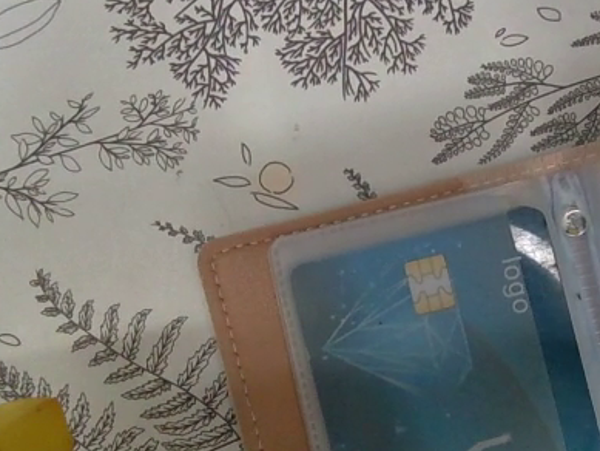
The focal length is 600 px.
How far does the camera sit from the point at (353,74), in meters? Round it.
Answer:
Maybe 0.13 m.
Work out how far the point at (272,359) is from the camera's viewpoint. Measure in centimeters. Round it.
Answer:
About 13 cm from the camera.
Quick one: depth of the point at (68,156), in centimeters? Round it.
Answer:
Approximately 14 cm.
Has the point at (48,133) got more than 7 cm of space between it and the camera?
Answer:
Yes.
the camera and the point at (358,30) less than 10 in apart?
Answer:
Yes.
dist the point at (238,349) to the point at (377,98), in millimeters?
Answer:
I get 62 mm.
